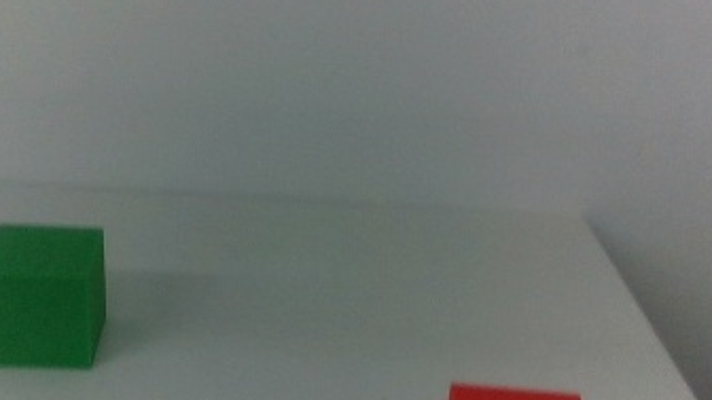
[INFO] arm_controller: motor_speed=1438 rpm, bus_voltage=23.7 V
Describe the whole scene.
A pale, plain surface stands against a light grey wall. A green block is cut off by the left edge of the view, and part of a red object shows at the bottom towards the right. The rest of the surface is empty.
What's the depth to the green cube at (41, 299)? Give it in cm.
42.6 centimetres
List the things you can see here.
A green block, part of a red object, a pale flat surface and a plain wall.
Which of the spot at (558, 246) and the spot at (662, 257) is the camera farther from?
The spot at (662, 257)
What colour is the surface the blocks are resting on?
White or light grey
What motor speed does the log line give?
1438 rpm
